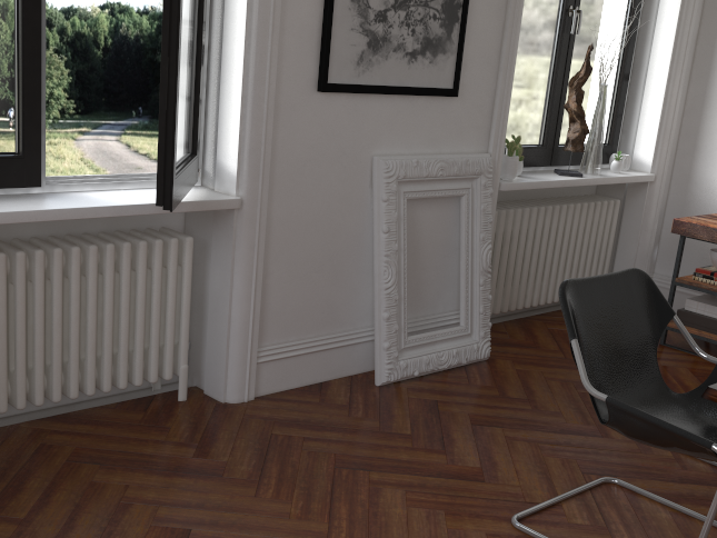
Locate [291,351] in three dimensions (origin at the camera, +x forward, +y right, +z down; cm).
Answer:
(443, -30, 37)

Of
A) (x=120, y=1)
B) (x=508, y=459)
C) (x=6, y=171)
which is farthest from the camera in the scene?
(x=120, y=1)

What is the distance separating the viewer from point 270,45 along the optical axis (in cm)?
393

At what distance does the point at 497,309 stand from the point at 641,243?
1308 millimetres

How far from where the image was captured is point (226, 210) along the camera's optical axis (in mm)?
4086

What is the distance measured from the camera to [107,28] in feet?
23.4

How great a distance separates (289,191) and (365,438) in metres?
1.09

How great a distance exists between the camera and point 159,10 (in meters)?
7.39

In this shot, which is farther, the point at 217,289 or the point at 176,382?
the point at 176,382

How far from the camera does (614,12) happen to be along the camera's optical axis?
608 centimetres

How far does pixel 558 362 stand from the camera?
5.26 meters

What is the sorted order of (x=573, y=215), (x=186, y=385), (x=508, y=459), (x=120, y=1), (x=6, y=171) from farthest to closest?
(x=120, y=1)
(x=573, y=215)
(x=186, y=385)
(x=508, y=459)
(x=6, y=171)

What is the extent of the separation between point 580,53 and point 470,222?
5.22ft

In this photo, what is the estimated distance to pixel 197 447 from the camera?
148 inches

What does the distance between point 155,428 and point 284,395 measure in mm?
697

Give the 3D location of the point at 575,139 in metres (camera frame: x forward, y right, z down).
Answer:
(5.71, 1.24, -0.74)

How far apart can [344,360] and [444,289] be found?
0.74 meters

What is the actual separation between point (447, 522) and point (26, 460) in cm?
153

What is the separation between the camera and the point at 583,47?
594 cm

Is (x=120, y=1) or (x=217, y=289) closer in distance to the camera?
(x=217, y=289)

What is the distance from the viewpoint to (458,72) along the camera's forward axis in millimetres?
4754

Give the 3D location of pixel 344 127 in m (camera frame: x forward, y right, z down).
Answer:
(4.36, -0.06, -0.62)
